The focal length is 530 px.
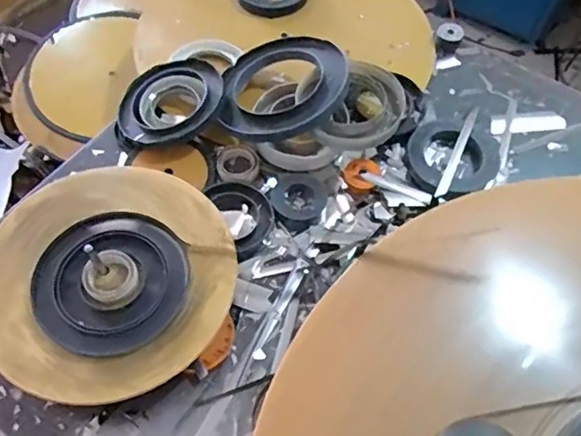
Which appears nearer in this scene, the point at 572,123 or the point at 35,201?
the point at 35,201

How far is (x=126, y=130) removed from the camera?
762 mm

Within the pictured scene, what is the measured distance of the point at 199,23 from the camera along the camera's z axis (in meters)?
0.960

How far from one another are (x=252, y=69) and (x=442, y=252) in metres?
0.379

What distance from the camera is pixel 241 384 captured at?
576 millimetres

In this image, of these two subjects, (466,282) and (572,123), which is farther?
(572,123)

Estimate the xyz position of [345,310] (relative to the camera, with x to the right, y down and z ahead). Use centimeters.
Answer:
(5.7, 9.8, 55.6)

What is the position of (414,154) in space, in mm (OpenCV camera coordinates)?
(168, -84, 747)

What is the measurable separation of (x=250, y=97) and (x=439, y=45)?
12.57 inches

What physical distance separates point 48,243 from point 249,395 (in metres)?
0.287

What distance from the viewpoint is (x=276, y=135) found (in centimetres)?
69.7

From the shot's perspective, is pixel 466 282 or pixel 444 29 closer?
pixel 466 282

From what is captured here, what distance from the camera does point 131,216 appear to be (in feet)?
2.089

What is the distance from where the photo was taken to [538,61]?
196.9cm

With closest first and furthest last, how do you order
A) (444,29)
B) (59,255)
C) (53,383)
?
(53,383) → (59,255) → (444,29)

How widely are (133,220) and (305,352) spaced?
262 millimetres

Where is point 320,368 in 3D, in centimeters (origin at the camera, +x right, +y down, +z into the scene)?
(2.9, 15.1, 52.5)

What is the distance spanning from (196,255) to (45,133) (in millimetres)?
470

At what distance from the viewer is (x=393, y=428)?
0.501 m

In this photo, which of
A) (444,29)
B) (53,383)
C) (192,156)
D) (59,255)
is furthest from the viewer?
(444,29)

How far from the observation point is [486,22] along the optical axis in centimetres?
202.0

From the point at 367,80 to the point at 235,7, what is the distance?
0.329m

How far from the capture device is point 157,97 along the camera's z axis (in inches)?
30.32
